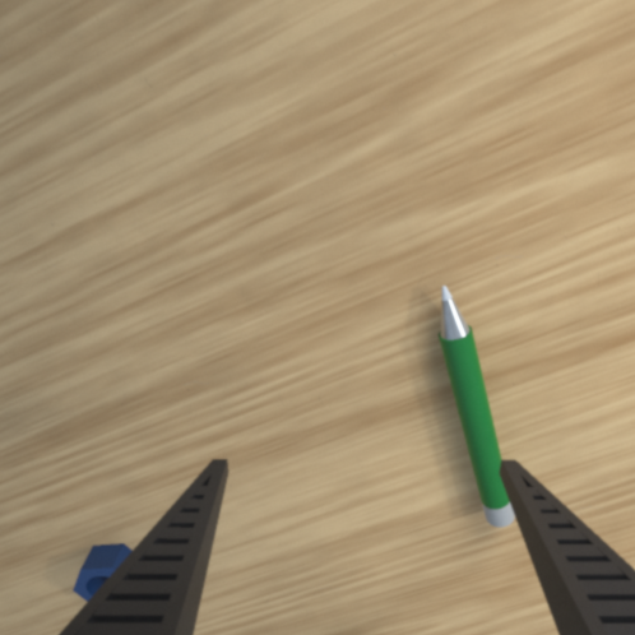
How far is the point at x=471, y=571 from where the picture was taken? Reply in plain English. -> Measured from the camera, the point at x=471, y=571 is 30.7 cm away.
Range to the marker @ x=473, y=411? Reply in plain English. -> From the viewpoint of this photo, the marker @ x=473, y=411 is 24.2 cm away.
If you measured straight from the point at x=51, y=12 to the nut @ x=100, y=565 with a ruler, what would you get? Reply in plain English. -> The real-world distance between the point at x=51, y=12 and the nut @ x=100, y=565 is approximately 27.2 cm.
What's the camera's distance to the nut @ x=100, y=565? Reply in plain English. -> The nut @ x=100, y=565 has a depth from the camera of 29.3 cm.
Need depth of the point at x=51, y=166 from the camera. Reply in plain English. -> The z-distance from the camera to the point at x=51, y=166 is 21.7 cm.
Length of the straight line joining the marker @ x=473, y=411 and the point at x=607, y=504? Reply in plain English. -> Taking depth into account, the marker @ x=473, y=411 and the point at x=607, y=504 are 11.3 cm apart.
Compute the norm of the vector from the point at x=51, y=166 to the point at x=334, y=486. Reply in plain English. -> Taking depth into account, the point at x=51, y=166 and the point at x=334, y=486 are 20.8 cm apart.
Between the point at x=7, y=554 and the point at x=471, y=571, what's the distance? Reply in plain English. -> The point at x=471, y=571 lies at a distance from the point at x=7, y=554 of about 27.7 cm.
